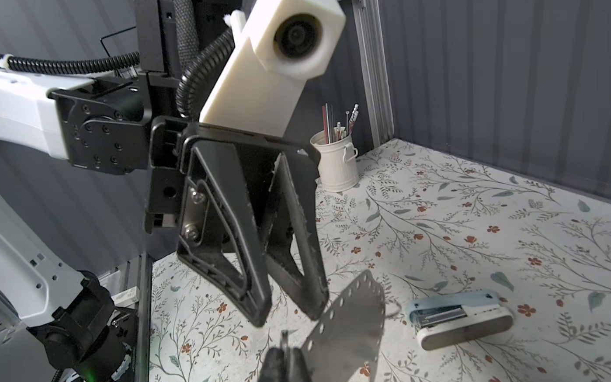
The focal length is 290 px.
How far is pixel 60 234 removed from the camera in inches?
24.26

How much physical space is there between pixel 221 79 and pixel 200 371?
404 millimetres

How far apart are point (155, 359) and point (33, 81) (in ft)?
1.30

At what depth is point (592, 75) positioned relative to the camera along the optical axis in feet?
1.49

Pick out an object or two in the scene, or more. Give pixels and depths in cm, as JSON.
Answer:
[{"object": "pale blue stapler", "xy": [460, 317], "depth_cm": 34.8}]

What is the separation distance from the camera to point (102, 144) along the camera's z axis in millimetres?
217

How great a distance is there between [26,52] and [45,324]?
0.46m

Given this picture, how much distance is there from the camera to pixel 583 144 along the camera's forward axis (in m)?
0.50

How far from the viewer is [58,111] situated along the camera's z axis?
21.1 centimetres

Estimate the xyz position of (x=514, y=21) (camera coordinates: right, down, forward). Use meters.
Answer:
(0.340, -0.260, 0.510)

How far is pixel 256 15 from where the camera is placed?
12.4 centimetres

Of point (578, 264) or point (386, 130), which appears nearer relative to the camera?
point (578, 264)

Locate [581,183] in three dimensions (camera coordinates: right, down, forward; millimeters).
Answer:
(459, -12, 525)

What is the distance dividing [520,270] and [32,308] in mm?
624

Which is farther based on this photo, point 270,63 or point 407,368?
point 407,368

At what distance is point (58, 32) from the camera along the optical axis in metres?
0.51

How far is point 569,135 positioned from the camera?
512mm

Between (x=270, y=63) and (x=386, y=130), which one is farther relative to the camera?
(x=386, y=130)
